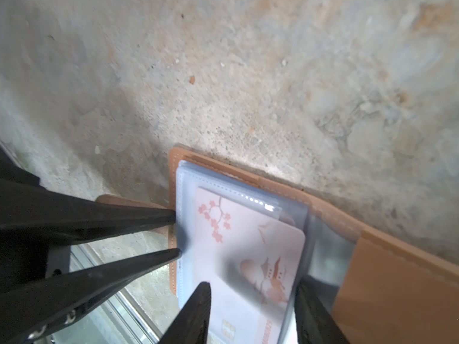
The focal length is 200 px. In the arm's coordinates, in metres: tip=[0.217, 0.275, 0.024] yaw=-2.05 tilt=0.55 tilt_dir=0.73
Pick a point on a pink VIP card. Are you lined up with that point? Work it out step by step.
Pink VIP card: at (239, 233)
Spot straight below the gripper: (258, 281)
Error right in the picture ~ -0.011 m
Error up in the picture ~ 0.021 m
Picture right, in the arm's axes = (cos(yaw), sin(yaw)) = (cos(-2.05), sin(-2.05)) = (-0.461, -0.887)
Picture up, in the arm's axes = (-sin(yaw), cos(yaw)) = (0.887, -0.461)
Move = error right * picture right + error up * picture up = -0.011 * (-0.461, -0.887) + 0.021 * (0.887, -0.461) = (0.024, 0.000) m
New position = tip + move = (0.217, 0.275) + (0.024, 0.000) = (0.241, 0.275) m
Distance to move = sqrt(0.024**2 + 0.000**2) = 0.024 m
Lined up (within 0.02 m)? 0.024 >= 0.02, so no
